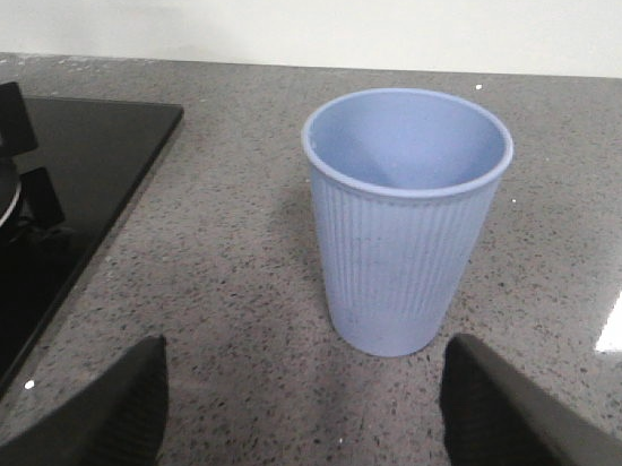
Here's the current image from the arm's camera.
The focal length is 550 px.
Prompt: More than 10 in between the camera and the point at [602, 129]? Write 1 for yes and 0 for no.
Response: 1

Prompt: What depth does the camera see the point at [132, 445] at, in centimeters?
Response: Roughly 9.2 cm

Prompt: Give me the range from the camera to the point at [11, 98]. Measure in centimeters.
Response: Roughly 35.2 cm

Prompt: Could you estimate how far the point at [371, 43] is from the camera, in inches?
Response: Roughly 19.7 in

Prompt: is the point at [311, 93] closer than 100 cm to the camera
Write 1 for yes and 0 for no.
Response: 1

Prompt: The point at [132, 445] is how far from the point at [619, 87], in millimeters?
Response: Roughly 502 mm

